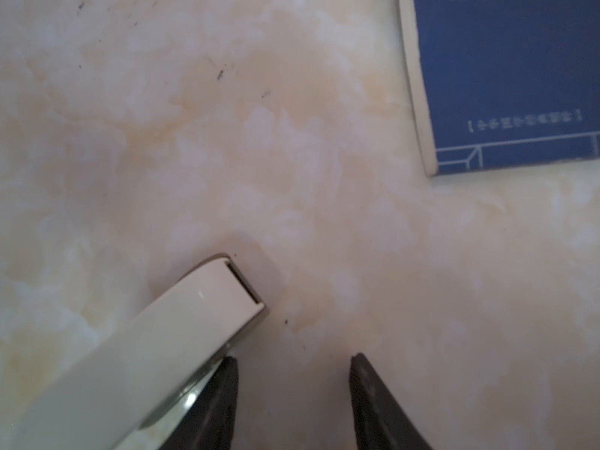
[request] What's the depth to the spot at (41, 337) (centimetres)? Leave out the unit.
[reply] 10.0
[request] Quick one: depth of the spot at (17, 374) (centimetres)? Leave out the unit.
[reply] 9.7
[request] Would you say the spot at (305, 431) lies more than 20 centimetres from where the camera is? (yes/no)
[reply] No
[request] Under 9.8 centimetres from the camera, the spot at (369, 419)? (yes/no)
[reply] Yes
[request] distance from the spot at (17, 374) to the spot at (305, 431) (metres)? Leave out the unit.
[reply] 0.116
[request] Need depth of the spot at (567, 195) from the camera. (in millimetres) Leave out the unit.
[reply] 117
